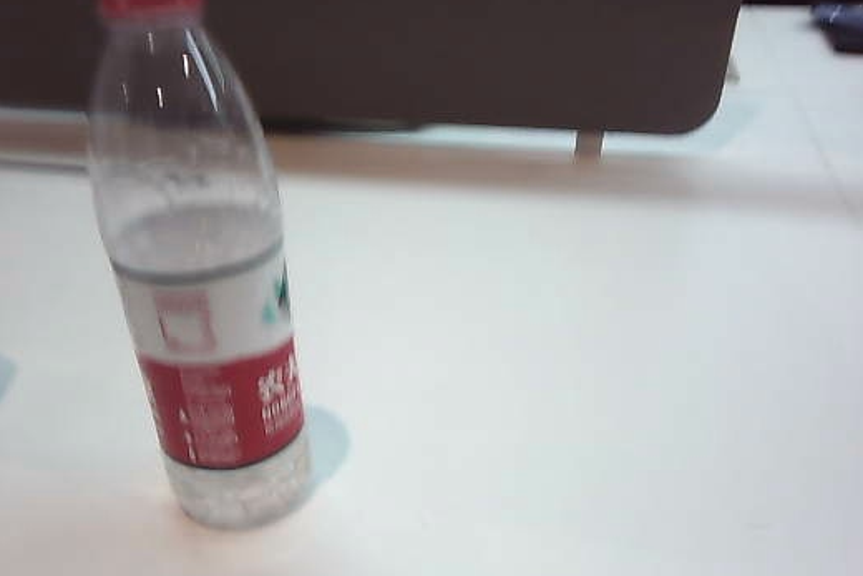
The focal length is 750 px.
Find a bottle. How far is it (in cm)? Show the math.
Location: (186, 195)
Edge pixels: (111, 263), (281, 235)
Size in pixels = √((281 - 111)² + (263 - 235)²) = 172 px
True size ≈ 6.0 cm
Distance = focal length · true size / size in pixels = 750 · 6.0 / 172 = 26.2 cm
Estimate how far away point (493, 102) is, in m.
0.681
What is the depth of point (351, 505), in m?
0.339
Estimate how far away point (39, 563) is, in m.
0.319
